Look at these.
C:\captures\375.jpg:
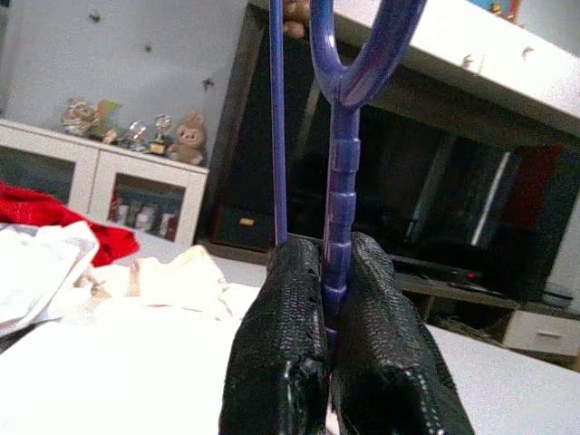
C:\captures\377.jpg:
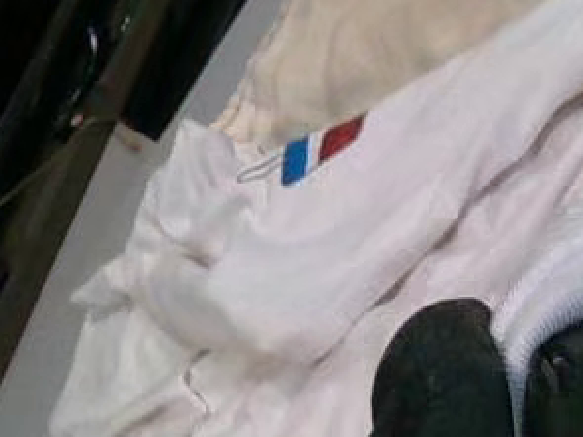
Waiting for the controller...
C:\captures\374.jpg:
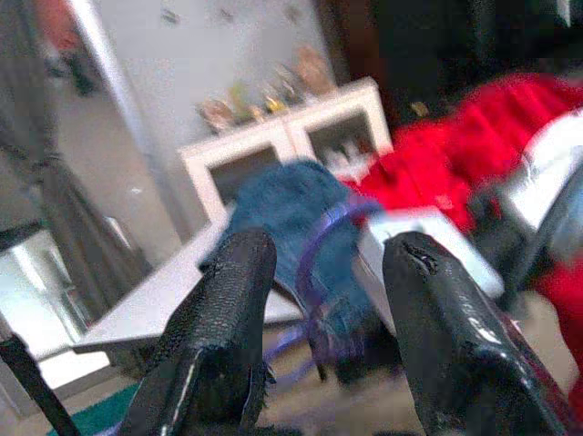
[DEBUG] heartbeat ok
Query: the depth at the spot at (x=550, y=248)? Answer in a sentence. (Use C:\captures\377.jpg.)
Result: The estimated depth of the spot at (x=550, y=248) from the camera is 8.6 cm.
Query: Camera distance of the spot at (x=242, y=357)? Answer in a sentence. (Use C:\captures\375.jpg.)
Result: The distance between the lens and the spot at (x=242, y=357) is 6.1 cm.
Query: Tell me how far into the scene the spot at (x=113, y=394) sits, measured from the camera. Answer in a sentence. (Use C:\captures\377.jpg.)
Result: In camera coordinates, the spot at (x=113, y=394) has a depth of 47.8 cm.
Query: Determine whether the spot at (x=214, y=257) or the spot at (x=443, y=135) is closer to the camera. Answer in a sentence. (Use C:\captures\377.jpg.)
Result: Between the spot at (x=214, y=257) and the spot at (x=443, y=135), the one that comes first in depth is the spot at (x=443, y=135).
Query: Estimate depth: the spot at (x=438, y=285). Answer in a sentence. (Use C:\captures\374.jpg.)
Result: The spot at (x=438, y=285) sits 7.1 cm from the camera.
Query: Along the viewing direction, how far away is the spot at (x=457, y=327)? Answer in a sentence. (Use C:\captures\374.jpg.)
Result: The photo places the spot at (x=457, y=327) at a depth of 6.3 cm.
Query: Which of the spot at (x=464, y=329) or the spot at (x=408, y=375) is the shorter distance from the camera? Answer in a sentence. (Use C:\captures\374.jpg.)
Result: Between the spot at (x=464, y=329) and the spot at (x=408, y=375), the one closer to the camera is the spot at (x=464, y=329).
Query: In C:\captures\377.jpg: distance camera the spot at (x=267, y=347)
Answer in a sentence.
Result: The spot at (x=267, y=347) appears at a camera distance of 28.4 cm.
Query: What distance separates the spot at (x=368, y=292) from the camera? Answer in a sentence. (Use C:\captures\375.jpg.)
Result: The distance from the camera to the spot at (x=368, y=292) is 7.2 cm.
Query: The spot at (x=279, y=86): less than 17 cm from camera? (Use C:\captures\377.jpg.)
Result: Nope
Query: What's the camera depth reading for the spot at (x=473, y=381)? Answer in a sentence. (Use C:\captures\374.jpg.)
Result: The spot at (x=473, y=381) is at a depth of 6.1 cm.
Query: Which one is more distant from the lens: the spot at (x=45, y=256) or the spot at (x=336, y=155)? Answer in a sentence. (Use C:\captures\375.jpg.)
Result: Ranking the spot at (x=45, y=256) and the spot at (x=336, y=155) by depth, the farther comes out as the spot at (x=45, y=256).
